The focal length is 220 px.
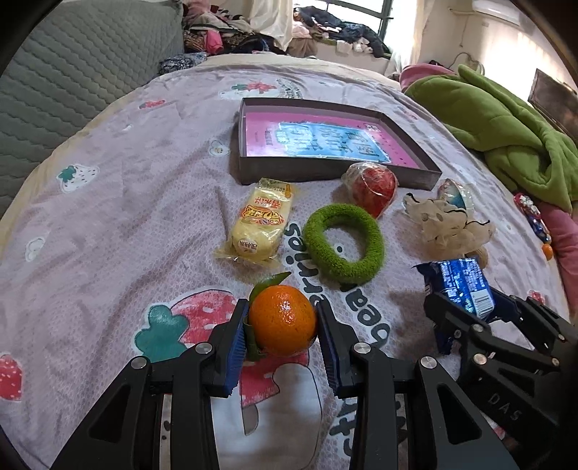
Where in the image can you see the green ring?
[342,247]

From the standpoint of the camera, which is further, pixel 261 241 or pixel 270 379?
pixel 261 241

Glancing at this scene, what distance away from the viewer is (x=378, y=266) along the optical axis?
0.561 feet

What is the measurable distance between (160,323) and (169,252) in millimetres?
62

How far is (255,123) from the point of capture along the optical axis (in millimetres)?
336

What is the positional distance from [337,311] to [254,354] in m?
0.08

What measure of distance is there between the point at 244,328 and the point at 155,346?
7.7 centimetres

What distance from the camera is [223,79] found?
506 mm

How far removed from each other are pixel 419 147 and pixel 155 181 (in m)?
0.41

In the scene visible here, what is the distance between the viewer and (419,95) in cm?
58.9

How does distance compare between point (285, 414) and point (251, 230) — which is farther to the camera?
point (251, 230)

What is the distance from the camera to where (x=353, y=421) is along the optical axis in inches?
4.29

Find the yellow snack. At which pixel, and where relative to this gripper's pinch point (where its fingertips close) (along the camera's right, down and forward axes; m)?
(261, 225), offset (-0.019, -0.052, 0.044)

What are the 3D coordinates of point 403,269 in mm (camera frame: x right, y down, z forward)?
(107, 19, 183)

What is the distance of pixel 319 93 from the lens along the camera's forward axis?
487 mm

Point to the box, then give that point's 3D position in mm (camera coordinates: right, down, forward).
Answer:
(335,173), at (60, -89, 253)

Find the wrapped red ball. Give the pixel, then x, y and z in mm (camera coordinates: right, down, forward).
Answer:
(372, 188), at (82, -57, 196)

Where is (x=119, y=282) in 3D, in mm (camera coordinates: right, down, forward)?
(-137, 29, 146)

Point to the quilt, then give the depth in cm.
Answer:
[108, 202], 19.6 cm

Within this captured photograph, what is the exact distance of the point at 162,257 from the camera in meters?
0.16

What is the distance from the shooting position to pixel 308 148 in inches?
11.81

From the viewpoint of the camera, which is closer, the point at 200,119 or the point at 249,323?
the point at 249,323
